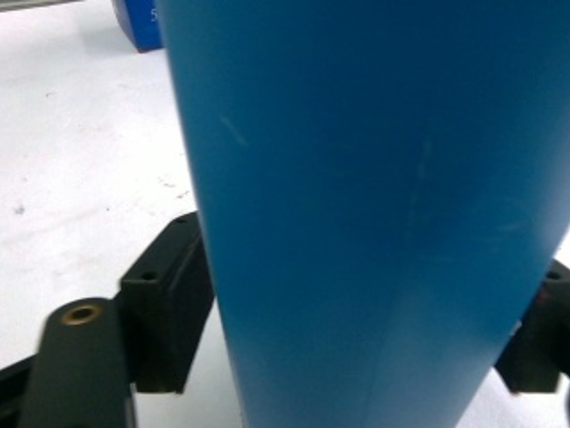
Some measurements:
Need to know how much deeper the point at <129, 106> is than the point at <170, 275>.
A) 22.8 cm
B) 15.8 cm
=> A
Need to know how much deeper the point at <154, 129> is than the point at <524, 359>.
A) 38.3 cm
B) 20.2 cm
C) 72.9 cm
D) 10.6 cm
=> B
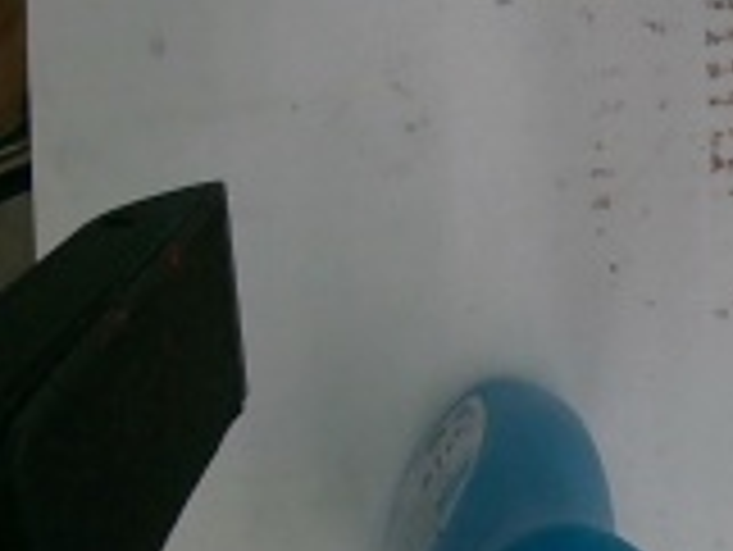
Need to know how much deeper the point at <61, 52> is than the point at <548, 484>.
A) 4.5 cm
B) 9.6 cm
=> B
